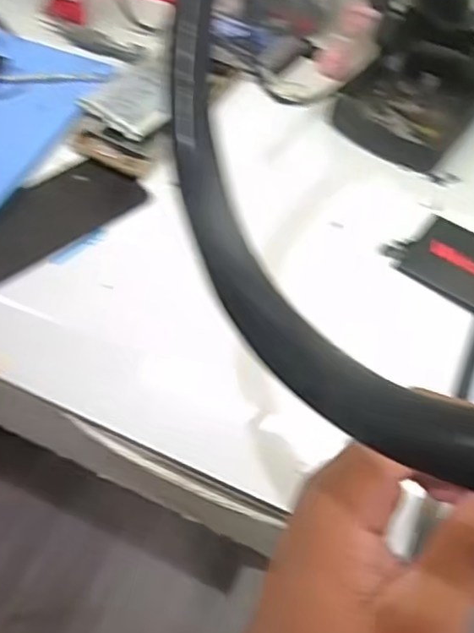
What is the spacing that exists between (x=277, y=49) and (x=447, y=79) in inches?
6.01

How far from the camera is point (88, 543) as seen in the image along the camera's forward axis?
1.079m

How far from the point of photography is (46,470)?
113.3 cm

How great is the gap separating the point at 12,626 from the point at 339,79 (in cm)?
98.8

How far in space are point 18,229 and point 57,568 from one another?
786 mm

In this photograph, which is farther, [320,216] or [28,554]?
[28,554]

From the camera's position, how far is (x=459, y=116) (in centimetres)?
48.2

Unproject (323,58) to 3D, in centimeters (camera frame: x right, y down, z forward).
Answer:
(7.3, -21.9, 53.7)

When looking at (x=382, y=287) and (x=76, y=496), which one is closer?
(x=382, y=287)

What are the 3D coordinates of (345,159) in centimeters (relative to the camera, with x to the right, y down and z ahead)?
(8.3, -12.0, 48.5)

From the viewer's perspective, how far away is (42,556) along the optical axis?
1.093 metres

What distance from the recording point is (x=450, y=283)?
0.423 metres

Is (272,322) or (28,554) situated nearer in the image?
(272,322)

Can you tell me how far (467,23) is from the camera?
0.434m

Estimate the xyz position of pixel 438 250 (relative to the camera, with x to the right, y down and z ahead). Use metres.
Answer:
(0.138, -0.045, 0.437)

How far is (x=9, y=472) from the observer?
1.138 metres

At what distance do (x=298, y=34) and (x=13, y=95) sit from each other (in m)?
0.250

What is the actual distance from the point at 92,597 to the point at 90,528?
108mm

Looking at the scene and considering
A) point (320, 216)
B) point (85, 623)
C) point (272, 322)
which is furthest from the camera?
point (85, 623)

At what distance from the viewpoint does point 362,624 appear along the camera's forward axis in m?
0.203

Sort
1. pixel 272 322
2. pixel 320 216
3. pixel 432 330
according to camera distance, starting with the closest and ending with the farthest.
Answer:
pixel 272 322 < pixel 432 330 < pixel 320 216

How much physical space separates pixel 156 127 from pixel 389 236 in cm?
19.8

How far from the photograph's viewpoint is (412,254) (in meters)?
0.437
